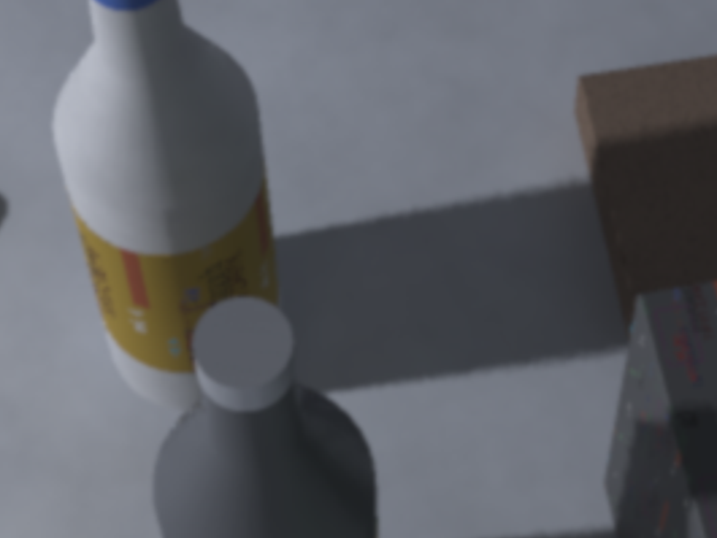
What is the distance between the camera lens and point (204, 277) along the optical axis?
0.94 meters

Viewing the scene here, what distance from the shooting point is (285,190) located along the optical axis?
1.09 m

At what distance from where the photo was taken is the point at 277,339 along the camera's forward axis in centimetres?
73.1

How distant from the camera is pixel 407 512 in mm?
1027

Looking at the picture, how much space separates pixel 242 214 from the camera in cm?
91.7

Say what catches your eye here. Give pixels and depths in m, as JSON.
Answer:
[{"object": "bottle", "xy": [160, 163], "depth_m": 0.868}, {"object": "box", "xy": [712, 182], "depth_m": 1.054}]

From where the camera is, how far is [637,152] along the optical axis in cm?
106.1

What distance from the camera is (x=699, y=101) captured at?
1.07 m

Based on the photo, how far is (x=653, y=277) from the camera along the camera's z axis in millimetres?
1035
